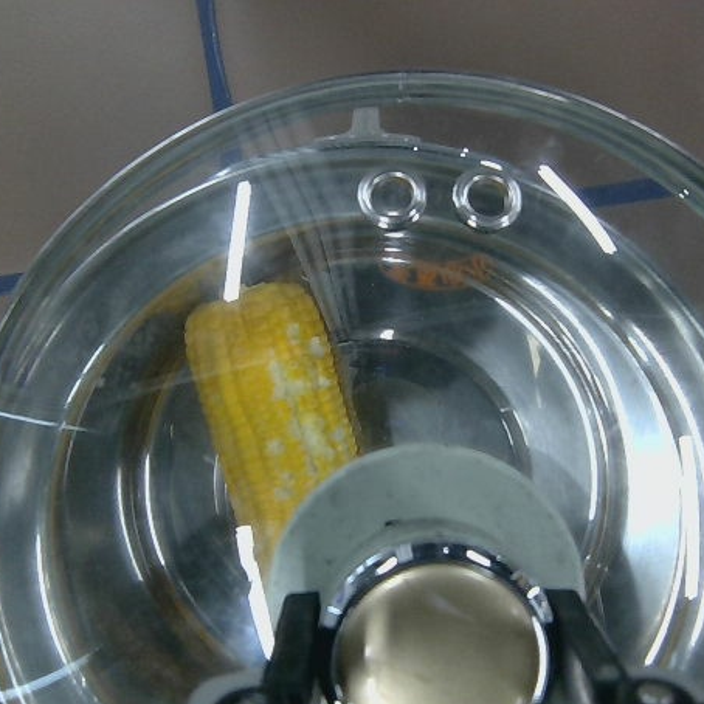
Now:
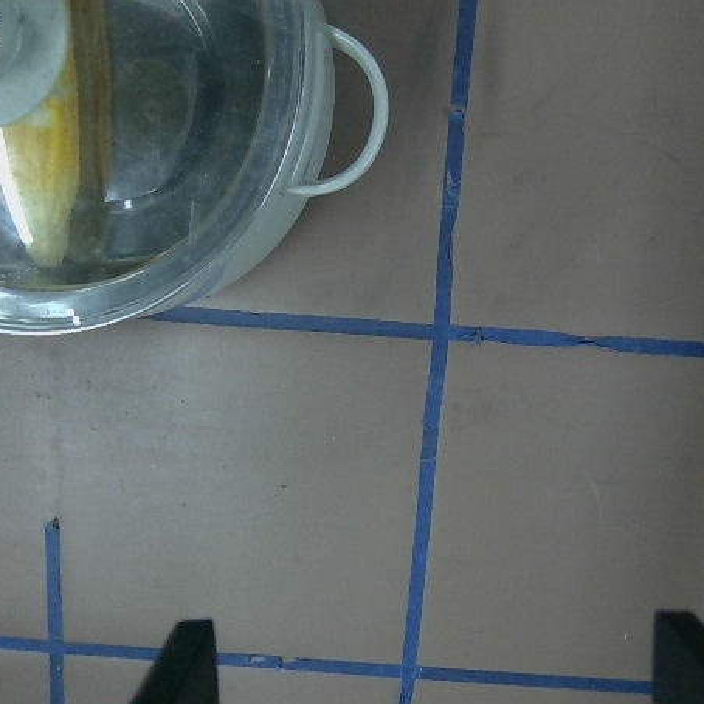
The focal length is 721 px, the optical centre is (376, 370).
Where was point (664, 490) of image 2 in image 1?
out of view
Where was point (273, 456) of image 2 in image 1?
out of view
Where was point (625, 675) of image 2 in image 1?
out of view
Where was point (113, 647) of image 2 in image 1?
out of view
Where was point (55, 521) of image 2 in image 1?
out of view
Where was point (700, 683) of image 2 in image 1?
on the gripper
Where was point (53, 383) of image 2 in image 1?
out of view
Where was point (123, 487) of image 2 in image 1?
out of view
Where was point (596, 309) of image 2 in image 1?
out of view
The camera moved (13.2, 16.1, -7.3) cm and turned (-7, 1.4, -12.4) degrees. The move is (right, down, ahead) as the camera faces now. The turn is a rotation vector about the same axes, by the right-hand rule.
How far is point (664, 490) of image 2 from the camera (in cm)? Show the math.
Same point in image 1: out of view, so can't triangulate
Estimated depth ≈ 46.9 cm
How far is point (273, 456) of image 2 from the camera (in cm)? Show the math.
Same point in image 1: out of view, so can't triangulate
Estimated depth ≈ 46.7 cm
